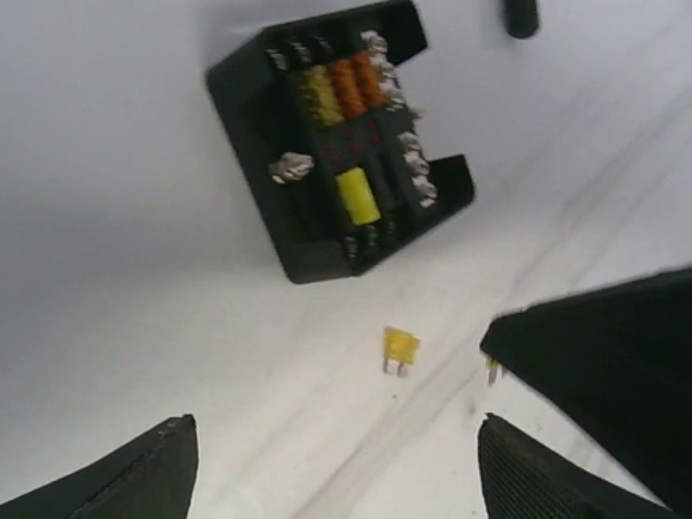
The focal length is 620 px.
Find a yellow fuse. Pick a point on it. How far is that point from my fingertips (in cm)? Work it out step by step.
Where the fingertips would meet: pixel (309, 425), depth ~ 15.0 cm
Yellow fuse: pixel (359, 200), depth ~ 21.6 cm
Forward = object depth - fingertip depth = 21.6 - 15.0 = 6.6 cm
Right of the fingertips ~ 1.4 cm
Down from the fingertips ~ -7.0 cm
Straight-line distance = sqrt(forward**2 + right**2 + down**2) = sqrt(6.6**2 + 1.4**2 + (-7.0)**2) = 9.7 cm
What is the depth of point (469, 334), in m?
0.308
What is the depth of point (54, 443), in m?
0.177
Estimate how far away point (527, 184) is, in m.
0.346
